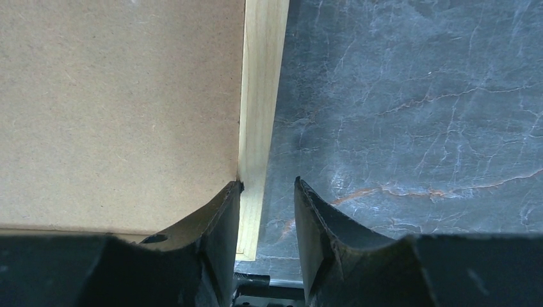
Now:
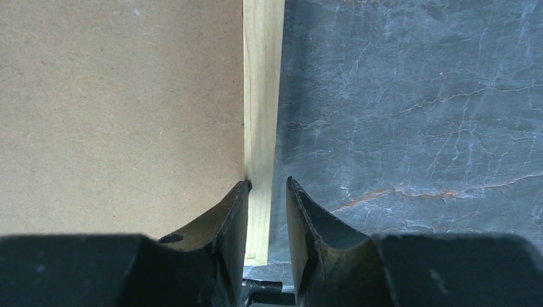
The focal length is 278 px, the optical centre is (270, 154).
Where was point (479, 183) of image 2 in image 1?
[468, 183]
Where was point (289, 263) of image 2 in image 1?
[276, 258]
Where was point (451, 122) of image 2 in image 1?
[439, 122]
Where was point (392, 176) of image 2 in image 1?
[379, 175]
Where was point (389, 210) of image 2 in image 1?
[376, 209]
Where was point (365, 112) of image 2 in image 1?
[351, 111]
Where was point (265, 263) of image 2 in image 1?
[253, 258]
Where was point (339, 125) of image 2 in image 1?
[324, 123]
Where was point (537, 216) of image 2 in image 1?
[525, 217]
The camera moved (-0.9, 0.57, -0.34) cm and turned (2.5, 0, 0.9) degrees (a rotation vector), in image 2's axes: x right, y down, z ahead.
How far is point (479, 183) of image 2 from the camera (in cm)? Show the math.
In image 1: (468, 183)
Lens distortion: small
With the camera's turn undone = (468, 183) rotated by (-2.5, 0, -0.9) degrees = (470, 192)
Disparity in x = 470 - 479 = -9 px, too small to triangulate
Estimated depth ≈ 17.7 cm
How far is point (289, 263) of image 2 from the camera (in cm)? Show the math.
In image 1: (276, 258)
Lens distortion: small
With the camera's turn undone = (276, 258) rotated by (-2.5, 0, -0.9) degrees = (278, 272)
Disparity in x = 278 - 289 = -11 px
Pixels from centre = 278 - 270 = 8 px
Depth = (focal length × move right - pixels from centre × move ahead) / disparity = (278 × (-0.9) - 8 × (-0.34)) / (-11) = (-250.2 - (-2.72)) / (-11) = -247.48 / (-11) = 22.5 cm
